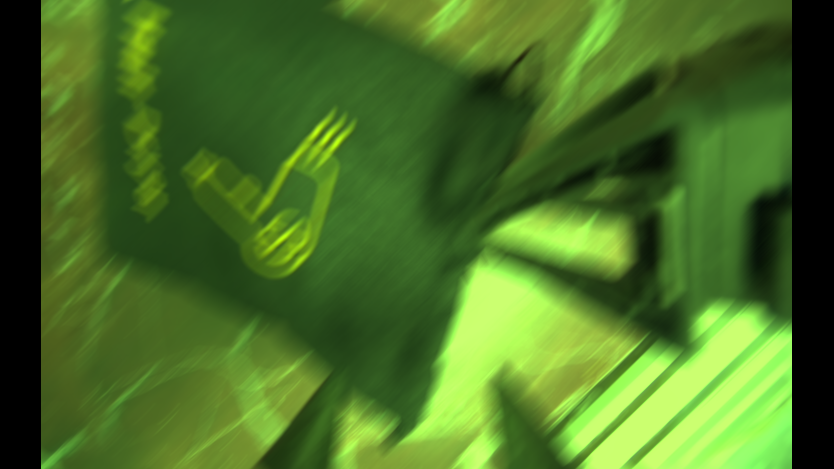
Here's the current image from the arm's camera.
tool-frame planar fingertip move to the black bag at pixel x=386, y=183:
1.5 cm left, 4.8 cm up
